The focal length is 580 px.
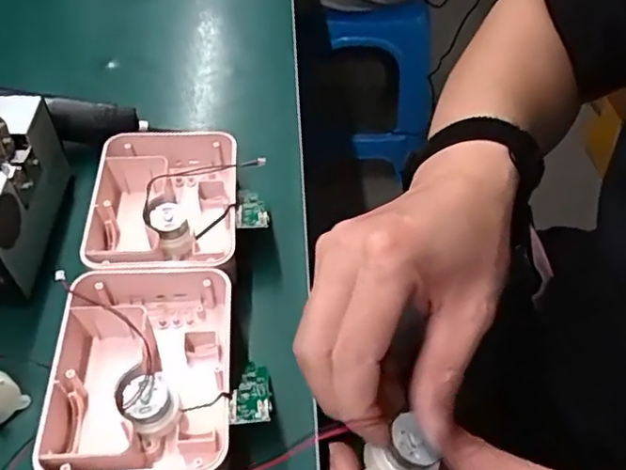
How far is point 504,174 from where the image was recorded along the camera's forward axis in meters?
0.30

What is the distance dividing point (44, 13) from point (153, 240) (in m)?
0.84

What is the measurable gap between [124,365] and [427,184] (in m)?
0.23

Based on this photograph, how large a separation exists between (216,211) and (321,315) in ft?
0.72

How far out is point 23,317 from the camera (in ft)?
1.29

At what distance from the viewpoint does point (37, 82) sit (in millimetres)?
1119

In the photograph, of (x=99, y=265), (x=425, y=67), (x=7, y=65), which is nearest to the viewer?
(x=99, y=265)

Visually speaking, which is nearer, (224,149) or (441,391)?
(441,391)

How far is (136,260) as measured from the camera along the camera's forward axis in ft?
1.21

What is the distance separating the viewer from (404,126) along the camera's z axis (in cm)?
130.0

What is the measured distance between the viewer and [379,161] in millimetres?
1374

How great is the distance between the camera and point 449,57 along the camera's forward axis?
1.13 metres

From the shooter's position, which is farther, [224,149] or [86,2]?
[86,2]

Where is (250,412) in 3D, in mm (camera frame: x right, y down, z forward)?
(-34, 97, 318)

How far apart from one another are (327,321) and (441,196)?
8.1 centimetres

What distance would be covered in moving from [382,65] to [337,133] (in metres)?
0.22

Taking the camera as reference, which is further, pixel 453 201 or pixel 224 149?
pixel 224 149

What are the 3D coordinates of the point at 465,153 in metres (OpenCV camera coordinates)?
(0.081, -0.043, 0.308)

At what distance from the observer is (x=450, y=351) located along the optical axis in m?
0.25

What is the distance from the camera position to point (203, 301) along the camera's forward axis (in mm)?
396

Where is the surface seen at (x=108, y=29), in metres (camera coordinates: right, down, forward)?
(-0.413, -0.414, 1.174)

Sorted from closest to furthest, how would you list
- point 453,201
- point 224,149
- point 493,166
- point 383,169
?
point 453,201
point 493,166
point 224,149
point 383,169

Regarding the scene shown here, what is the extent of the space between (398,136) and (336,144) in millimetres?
380
